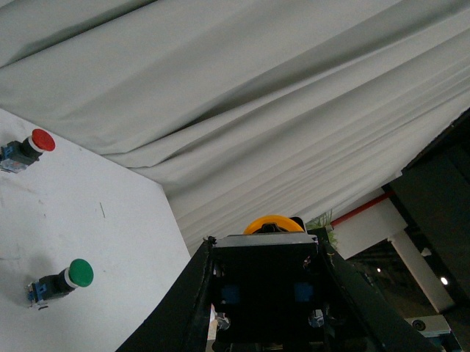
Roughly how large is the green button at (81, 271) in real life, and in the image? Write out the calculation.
Real size ≈ 3.5 cm
Endpoints: (81, 259), (81, 286)
Size in pixels = 286 − 259 = 27 px
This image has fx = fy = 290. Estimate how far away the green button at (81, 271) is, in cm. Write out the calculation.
Distance from the camera = focal length × real size ÷ size in pixels = 290 × 3.5 ÷ 27 = 37.6 cm
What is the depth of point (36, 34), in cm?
39.1
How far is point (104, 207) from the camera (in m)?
0.64
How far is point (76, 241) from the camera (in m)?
0.50
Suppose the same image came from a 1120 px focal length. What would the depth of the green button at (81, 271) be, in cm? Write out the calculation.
Distance from the camera = focal length × real size ÷ size in pixels = 1120 × 3.5 ÷ 27 = 145.2 cm
